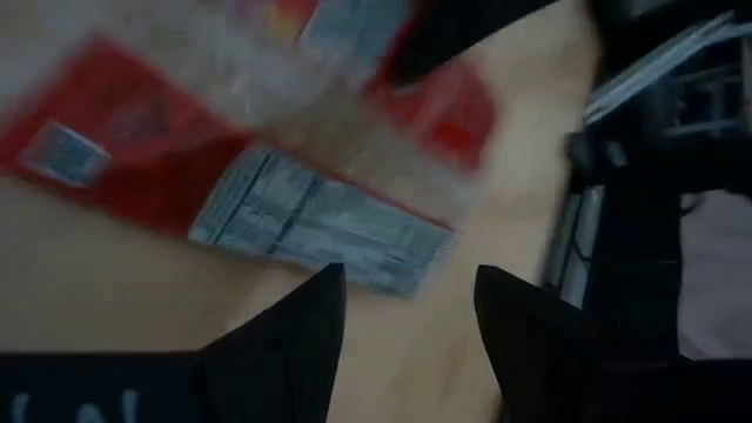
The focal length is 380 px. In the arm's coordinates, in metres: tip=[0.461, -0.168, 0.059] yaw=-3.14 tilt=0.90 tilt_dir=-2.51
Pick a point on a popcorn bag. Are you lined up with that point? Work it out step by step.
Popcorn bag: at (179, 122)
Going straight down, the gripper lands at: (292, 277)
Offset right in the image ≈ -0.047 m
Offset up in the image ≈ 0.051 m
Image right, in the arm's axes = (cos(yaw), sin(yaw)) = (cos(-3.14), sin(-3.14)) = (-1.000, -0.002)
Image up, in the arm's axes = (-sin(yaw), cos(yaw)) = (0.002, -1.000)
Move = offset right * image right + offset up * image up = -0.047 * (-1.000, -0.002) + 0.051 * (0.002, -1.000) = (0.047, -0.051) m
Goal = tip + move = (0.461, -0.168) + (0.047, -0.051) = (0.508, -0.219) m
Distance to move = sqrt(0.047^2 + (-0.051)^2) = 0.069 m
Lined up (within 0.02 m)? 0.069 >= 0.02, so no
